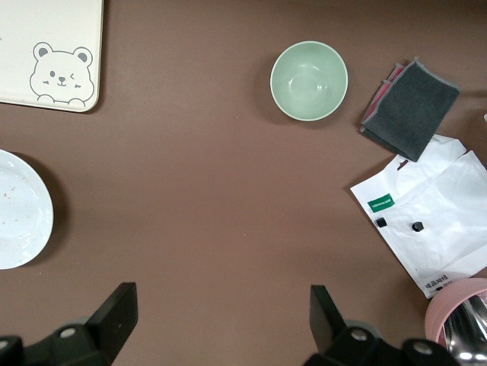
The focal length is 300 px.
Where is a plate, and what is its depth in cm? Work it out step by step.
Pixel: (26, 203)
Edge pixels: (26, 164), (26, 262)
Apparent size = 262 - 164 = 98 px
Actual size ≈ 18.1 cm
Depth = focal length * actual size / apparent size = 300 * 18.1 / 98 = 55.4 cm
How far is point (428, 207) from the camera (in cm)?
52.6
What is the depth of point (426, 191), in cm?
52.2
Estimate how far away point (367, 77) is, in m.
0.504
